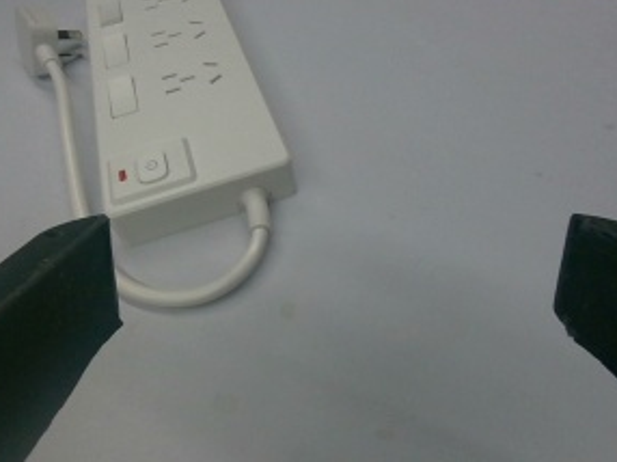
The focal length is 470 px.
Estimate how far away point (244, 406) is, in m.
0.172
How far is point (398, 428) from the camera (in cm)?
16.3
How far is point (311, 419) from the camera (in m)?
0.167
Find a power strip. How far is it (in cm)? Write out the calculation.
Position in the image: (182, 96)
Opposite edges: (96, 121), (252, 69)
Apparent size = √((252 - 96)² + (121 - 69)²) = 164 px
Actual size ≈ 8.4 cm
Distance = focal length · actual size / apparent size = 470 · 8.4 / 164 = 24.1 cm
